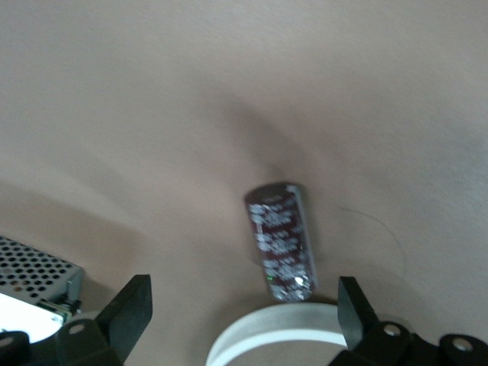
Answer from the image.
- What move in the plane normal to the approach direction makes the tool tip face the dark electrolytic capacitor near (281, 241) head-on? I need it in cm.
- Needs 1.9 cm right and 2.6 cm up to point at the dark electrolytic capacitor near (281, 241).
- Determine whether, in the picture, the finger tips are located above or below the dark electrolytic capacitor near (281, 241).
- In the picture, the finger tips are below the dark electrolytic capacitor near (281, 241).
